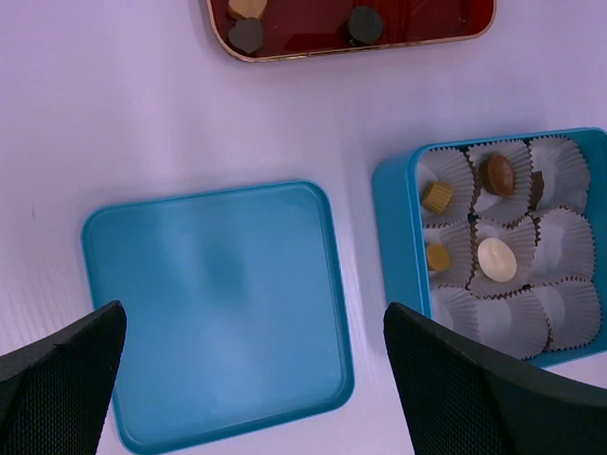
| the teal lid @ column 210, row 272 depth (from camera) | 0.322 meters |
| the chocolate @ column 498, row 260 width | 0.031 meters |
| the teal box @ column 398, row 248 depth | 0.326 meters |
